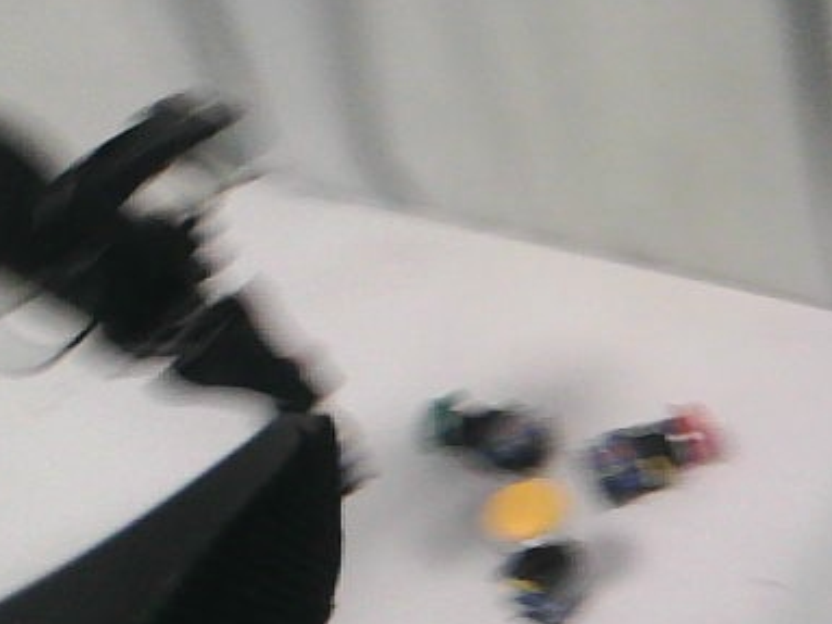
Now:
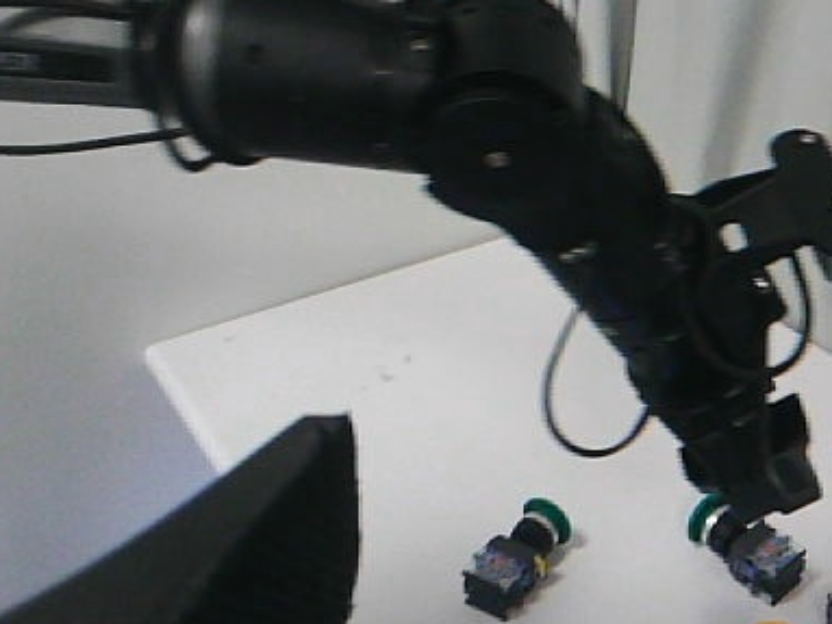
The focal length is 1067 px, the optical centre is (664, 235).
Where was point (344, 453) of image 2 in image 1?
on the gripper
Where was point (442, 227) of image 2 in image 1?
hidden
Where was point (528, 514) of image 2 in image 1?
hidden
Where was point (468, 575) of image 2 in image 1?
hidden
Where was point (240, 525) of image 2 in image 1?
on the gripper
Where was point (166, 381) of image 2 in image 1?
out of view
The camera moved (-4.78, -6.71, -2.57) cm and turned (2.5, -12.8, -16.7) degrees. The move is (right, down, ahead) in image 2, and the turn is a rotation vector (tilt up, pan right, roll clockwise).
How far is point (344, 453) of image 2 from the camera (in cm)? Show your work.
Match in image 1: it moves with the camera, so can't triangulate
Estimated depth ≈ 10.9 cm
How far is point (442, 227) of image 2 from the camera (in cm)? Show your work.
Match in image 1: hidden, so can't triangulate
Estimated depth ≈ 109.4 cm
